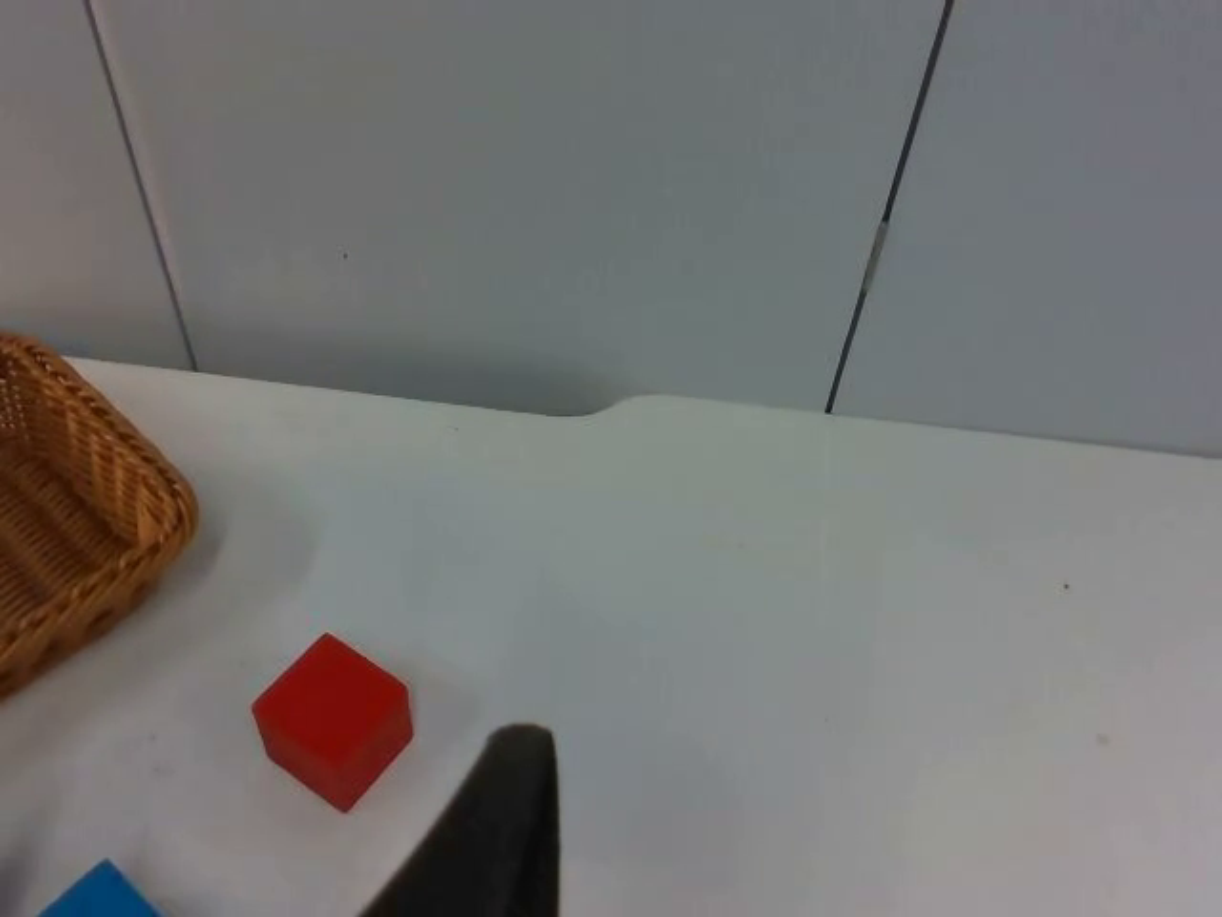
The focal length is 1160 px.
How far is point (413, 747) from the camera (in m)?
0.56
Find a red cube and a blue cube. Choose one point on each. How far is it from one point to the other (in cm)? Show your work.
Red cube: at (333, 717), depth ≈ 50.9 cm
Blue cube: at (104, 883), depth ≈ 45.7 cm
Offset across the image ≈ 9.3 cm
Depth offset = 50.9 - 45.7 = 5.2 cm
Distance = sqrt(offset across the image^2 + depth offset^2) = sqrt(9.3^2 + 5.2^2) = 10.7 cm
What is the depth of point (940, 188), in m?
0.58
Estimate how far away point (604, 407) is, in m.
0.74
